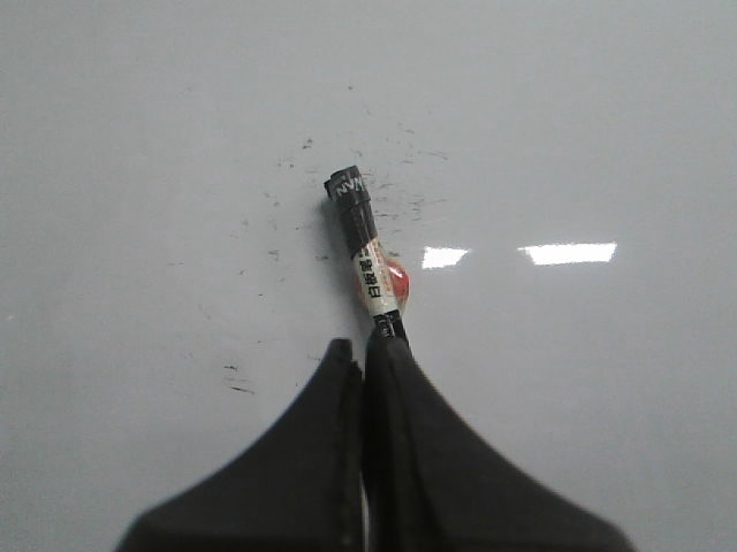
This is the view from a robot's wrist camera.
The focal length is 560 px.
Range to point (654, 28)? Approximately 331 mm.
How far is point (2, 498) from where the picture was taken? Approximately 313 mm.
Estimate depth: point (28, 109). Close to 340 mm.
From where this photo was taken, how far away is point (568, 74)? Close to 330 mm.
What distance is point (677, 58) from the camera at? Approximately 329 mm.
